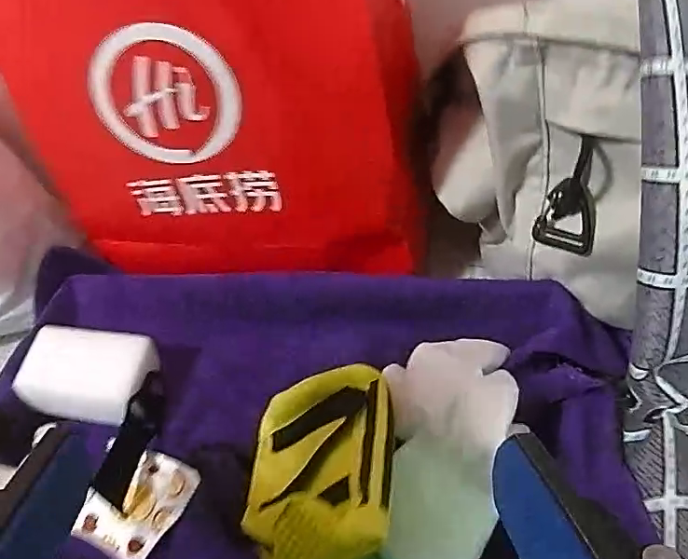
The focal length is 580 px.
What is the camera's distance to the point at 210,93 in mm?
273

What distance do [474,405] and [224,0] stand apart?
0.687ft

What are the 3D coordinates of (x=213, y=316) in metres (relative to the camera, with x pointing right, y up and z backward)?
(-0.082, -0.023, -0.354)

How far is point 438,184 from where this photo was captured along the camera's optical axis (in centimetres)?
32.4

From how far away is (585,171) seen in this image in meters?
0.270

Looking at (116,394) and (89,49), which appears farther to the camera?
(116,394)

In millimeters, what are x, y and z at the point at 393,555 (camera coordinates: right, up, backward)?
(22, -111, -212)

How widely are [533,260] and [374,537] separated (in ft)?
0.578

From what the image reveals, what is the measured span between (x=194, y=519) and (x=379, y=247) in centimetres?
18.2

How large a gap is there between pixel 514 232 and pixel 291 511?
191 millimetres

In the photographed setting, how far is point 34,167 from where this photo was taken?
0.394m

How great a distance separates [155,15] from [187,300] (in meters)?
0.179

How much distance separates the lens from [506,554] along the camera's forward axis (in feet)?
0.746

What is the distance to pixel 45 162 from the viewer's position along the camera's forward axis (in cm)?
33.2

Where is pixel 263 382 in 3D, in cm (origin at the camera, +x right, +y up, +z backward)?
(-4.7, -6.0, -32.8)

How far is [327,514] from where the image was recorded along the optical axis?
207 mm

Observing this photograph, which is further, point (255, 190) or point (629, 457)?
point (255, 190)

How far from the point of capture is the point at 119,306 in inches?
14.30

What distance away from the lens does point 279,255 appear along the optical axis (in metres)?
0.344

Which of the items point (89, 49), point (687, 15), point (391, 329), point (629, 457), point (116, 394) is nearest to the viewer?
point (687, 15)

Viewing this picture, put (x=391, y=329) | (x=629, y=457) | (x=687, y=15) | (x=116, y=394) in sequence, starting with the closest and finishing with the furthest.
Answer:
(x=687, y=15) → (x=629, y=457) → (x=116, y=394) → (x=391, y=329)

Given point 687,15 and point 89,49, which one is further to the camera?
point 89,49

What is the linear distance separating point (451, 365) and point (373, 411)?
0.131 ft
